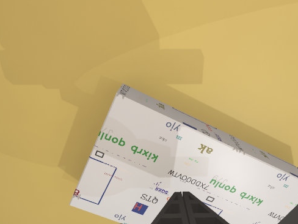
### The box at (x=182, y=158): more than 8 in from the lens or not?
no

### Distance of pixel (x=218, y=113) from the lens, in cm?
14 cm

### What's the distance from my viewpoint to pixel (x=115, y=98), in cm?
12 cm

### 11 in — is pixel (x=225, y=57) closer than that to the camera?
yes

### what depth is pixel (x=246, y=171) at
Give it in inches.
5 in

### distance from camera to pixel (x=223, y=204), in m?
0.14 m

